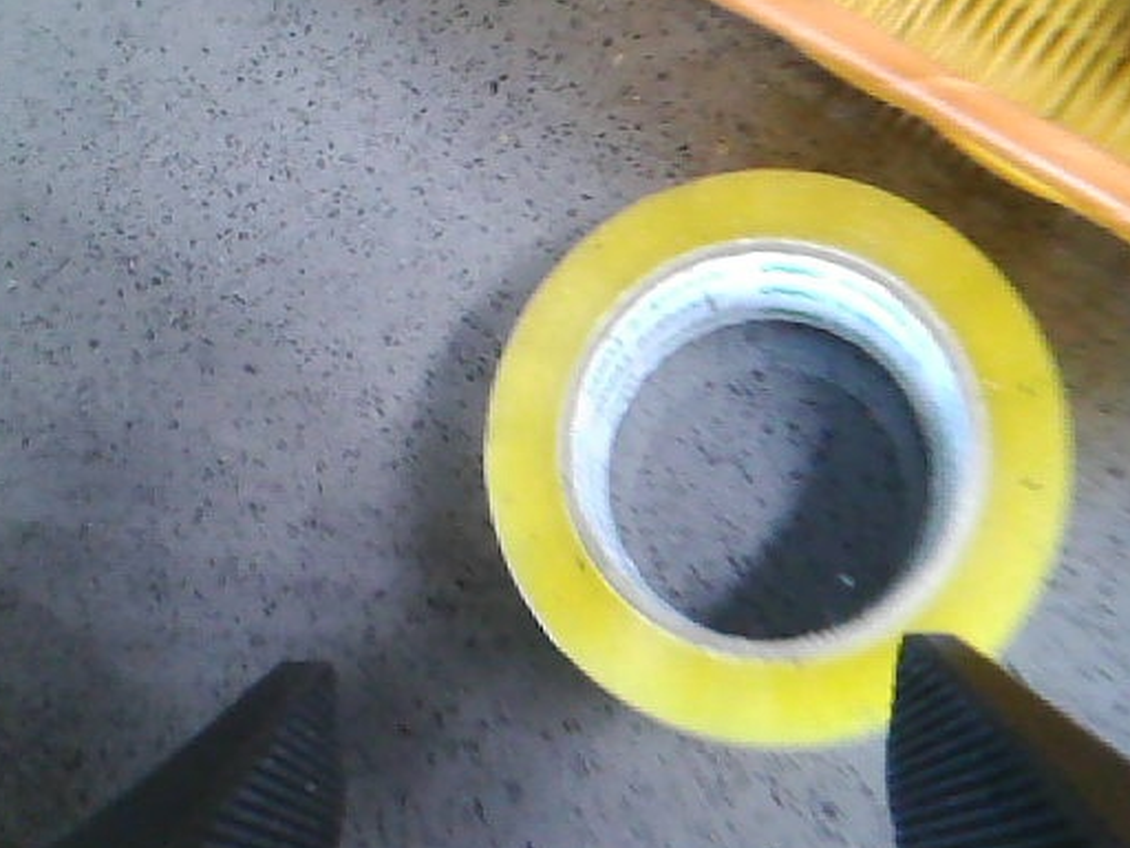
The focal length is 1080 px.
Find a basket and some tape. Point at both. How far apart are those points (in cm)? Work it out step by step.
Basket: pixel (1089, 78), depth ≈ 27.7 cm
Tape: pixel (844, 257), depth ≈ 23.2 cm
Gap across the image ≈ 8.8 cm
Depth gap = 27.7 − 23.2 = 4.5 cm
Distance = √(gap across the image² + depth gap²) = √(8.8² + 4.5²) = 9.9 cm
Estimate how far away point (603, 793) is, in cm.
25.9
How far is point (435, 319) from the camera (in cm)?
28.9
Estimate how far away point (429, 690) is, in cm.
27.0
